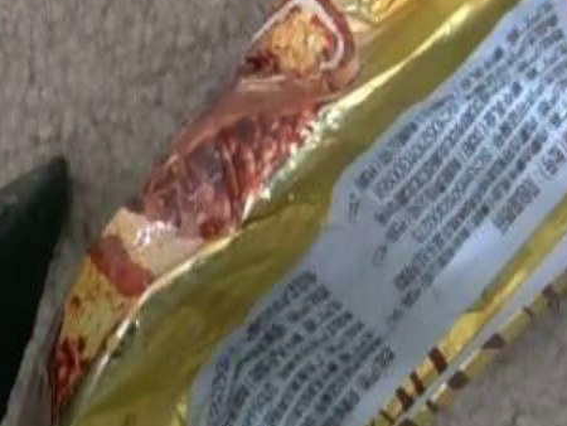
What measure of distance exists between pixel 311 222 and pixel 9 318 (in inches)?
2.04

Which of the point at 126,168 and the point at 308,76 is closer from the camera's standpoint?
the point at 308,76

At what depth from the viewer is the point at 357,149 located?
9.0 centimetres

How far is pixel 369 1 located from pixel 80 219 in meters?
0.068

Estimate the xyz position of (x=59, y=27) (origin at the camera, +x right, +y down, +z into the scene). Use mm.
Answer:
(-45, -28, 122)

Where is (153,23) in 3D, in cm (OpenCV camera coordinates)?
(-2.6, -2.8, 12.2)

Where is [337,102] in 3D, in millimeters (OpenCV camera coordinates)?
(8, -12, 90)

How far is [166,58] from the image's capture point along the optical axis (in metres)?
0.123

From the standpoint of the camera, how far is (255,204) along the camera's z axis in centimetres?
8.7

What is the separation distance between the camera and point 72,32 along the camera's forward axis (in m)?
0.122

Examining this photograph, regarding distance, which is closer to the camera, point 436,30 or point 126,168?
point 436,30

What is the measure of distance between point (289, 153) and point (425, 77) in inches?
0.86

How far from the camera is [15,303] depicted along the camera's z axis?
10.3cm

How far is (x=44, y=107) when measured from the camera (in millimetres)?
123

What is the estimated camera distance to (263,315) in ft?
0.307

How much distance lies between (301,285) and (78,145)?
2.26 inches

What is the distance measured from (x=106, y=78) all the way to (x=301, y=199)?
0.179ft

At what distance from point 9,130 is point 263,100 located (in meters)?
0.061

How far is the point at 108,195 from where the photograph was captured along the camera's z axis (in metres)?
0.125

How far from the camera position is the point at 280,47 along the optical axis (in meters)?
0.095
